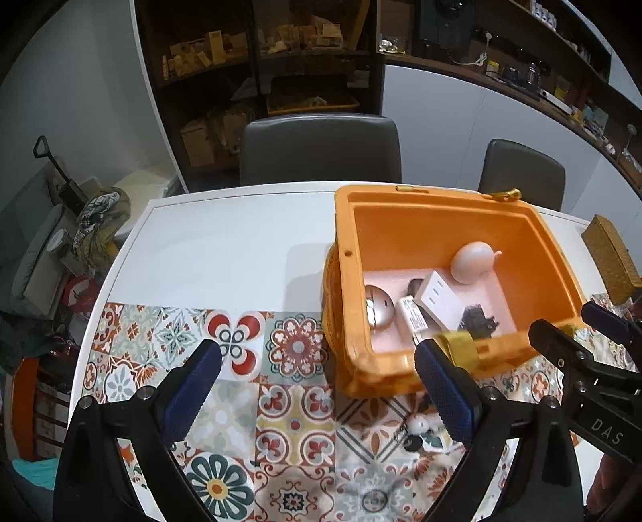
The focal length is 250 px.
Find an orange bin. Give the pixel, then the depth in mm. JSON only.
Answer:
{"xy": [345, 289], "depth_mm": 180}

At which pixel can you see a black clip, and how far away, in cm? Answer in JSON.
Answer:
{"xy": [480, 323], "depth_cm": 26.0}

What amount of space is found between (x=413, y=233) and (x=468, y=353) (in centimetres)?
18.0

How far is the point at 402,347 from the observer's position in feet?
0.93

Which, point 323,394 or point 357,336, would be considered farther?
point 323,394

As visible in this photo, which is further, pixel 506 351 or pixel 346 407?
pixel 346 407

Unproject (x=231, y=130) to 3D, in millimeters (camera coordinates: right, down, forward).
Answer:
(-376, -618, 894)

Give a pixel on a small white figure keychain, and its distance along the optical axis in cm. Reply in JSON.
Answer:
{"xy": [419, 428], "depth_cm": 21.3}

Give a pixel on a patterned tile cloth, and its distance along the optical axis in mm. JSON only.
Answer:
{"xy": [281, 434], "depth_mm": 238}

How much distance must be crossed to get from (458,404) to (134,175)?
5.665 ft

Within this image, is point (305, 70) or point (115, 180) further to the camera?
point (115, 180)

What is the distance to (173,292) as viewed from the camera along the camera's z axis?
0.35 metres

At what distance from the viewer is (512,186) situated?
469 mm

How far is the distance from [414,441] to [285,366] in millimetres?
184

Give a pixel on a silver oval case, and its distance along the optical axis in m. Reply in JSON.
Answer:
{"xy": [377, 311], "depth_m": 0.280}

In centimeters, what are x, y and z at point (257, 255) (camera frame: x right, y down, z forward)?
(-9.7, -2.8, 38.9)

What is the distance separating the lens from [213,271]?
0.37 m

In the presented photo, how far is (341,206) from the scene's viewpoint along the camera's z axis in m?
0.23

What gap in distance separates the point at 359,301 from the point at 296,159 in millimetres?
450

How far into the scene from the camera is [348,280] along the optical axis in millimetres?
184

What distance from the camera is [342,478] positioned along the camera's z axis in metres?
0.20

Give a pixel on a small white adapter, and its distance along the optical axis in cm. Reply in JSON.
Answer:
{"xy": [413, 319], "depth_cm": 26.4}

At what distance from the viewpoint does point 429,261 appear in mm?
329
